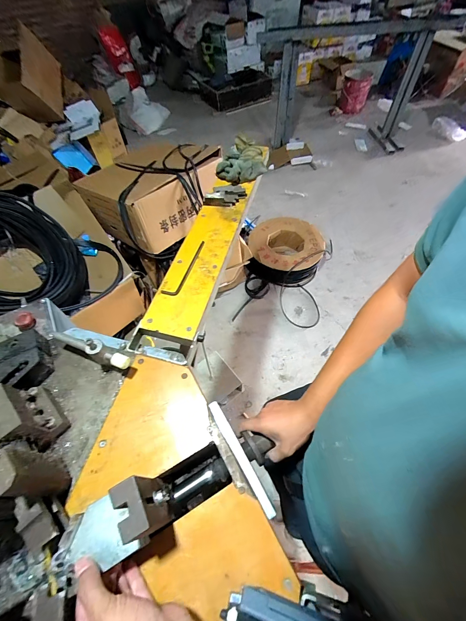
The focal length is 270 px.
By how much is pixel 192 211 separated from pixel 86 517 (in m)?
1.211

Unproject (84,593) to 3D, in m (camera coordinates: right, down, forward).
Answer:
(-0.155, 0.295, 0.284)

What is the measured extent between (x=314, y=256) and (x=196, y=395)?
1.377 m

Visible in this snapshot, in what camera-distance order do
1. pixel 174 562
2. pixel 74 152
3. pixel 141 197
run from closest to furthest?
pixel 174 562 < pixel 141 197 < pixel 74 152

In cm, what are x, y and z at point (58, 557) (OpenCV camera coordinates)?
(-20.3, 28.7, 31.7)

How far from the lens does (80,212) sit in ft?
4.869

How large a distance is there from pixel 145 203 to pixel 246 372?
0.940 meters

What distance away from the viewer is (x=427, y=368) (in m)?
0.202

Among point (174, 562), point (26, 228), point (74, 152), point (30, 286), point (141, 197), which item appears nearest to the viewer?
point (174, 562)

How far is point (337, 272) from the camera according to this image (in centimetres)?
180.0

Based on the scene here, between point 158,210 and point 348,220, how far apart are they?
57.24 inches

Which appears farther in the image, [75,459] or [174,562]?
[75,459]

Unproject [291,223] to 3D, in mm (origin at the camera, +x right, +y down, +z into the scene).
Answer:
(400, -599, 1871)

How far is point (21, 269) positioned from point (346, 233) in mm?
1965

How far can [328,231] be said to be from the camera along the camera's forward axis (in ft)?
6.234

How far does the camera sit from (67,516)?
0.381 m

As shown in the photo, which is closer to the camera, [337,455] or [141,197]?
[337,455]

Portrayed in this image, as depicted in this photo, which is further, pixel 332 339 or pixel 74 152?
pixel 74 152

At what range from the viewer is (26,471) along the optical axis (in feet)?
1.082

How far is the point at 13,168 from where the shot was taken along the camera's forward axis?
1.730 meters

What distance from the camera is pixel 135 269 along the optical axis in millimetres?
1575

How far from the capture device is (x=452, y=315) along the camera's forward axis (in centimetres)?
19.2

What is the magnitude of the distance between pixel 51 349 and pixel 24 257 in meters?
1.108
